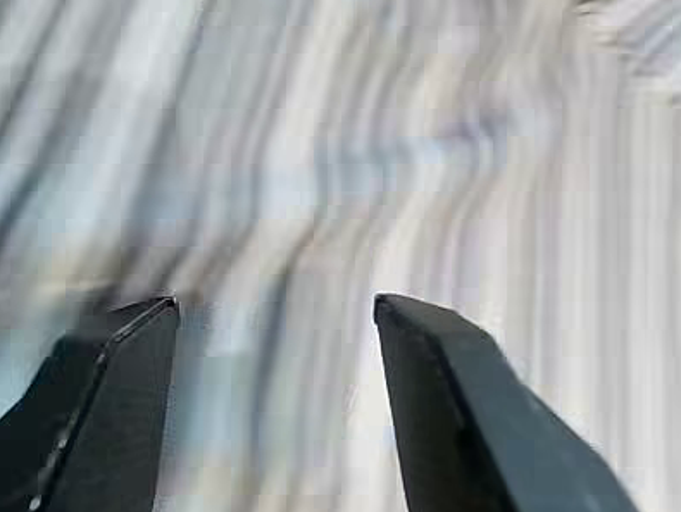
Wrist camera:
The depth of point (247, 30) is 0.144 meters.
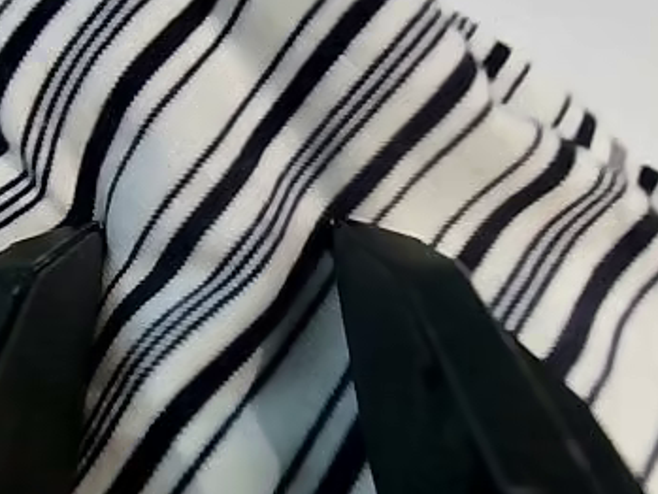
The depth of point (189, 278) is 0.096 meters.
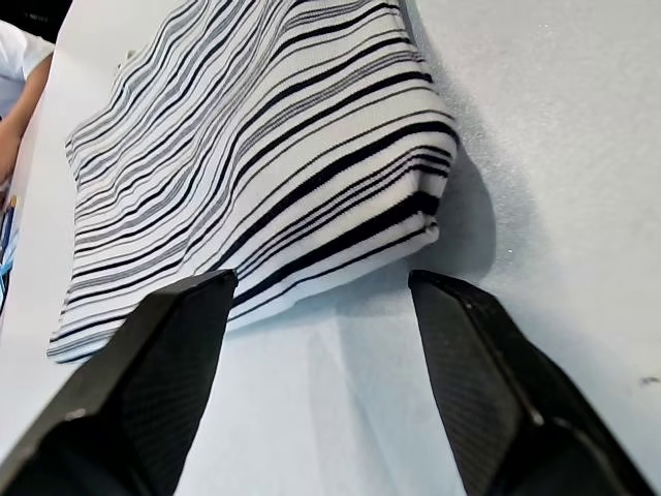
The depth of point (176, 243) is 0.183 meters.
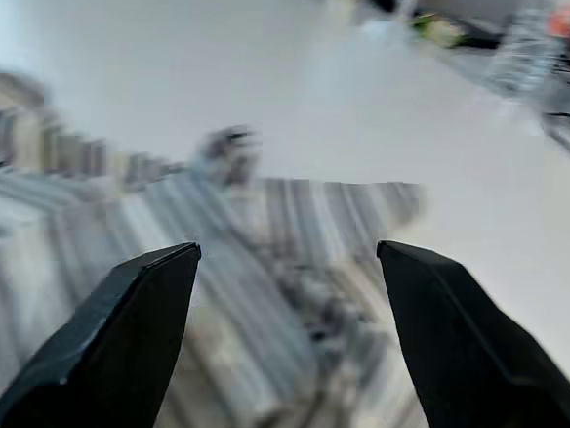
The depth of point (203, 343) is 0.131 meters.
